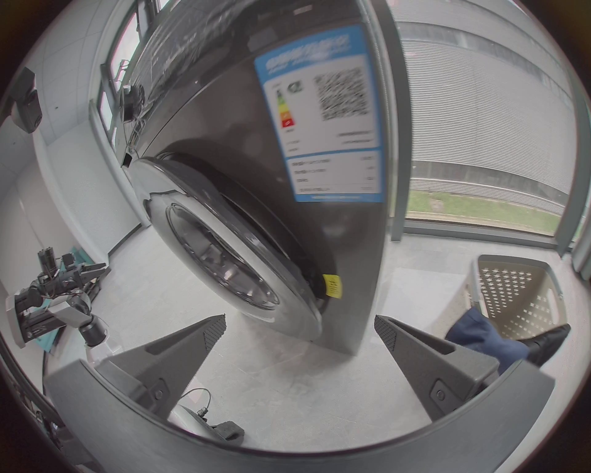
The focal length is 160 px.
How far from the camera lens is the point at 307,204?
125 millimetres

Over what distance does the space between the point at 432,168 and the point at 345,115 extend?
0.909 metres

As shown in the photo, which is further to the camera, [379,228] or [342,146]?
[379,228]

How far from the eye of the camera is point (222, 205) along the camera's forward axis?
12.6cm

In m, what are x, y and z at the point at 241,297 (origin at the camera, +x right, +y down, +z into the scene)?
(-0.152, 0.172, 0.418)

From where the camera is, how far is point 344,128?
0.078 m

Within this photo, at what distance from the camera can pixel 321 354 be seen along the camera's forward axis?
0.507 metres

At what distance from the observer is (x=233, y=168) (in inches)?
5.15

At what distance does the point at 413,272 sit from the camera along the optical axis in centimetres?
65.5

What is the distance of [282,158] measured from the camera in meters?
0.107

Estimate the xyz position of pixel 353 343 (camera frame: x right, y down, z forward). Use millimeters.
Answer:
(139, 257, 329)

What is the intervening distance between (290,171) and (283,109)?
43 millimetres

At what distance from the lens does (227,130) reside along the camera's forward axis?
10.6cm

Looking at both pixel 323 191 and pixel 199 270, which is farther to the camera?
pixel 199 270

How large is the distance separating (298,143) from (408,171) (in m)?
0.704

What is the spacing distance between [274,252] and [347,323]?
21.1 centimetres

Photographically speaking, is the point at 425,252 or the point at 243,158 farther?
the point at 425,252

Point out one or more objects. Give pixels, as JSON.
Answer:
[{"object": "blue garment", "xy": [477, 333]}]
